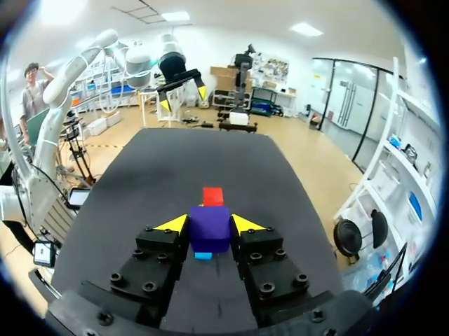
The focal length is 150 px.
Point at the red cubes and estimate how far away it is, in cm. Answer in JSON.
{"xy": [212, 196], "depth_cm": 23.2}
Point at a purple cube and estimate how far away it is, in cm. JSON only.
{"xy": [210, 234], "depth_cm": 9.2}
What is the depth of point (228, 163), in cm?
51.2
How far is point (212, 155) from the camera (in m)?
0.55
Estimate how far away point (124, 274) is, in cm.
4.3
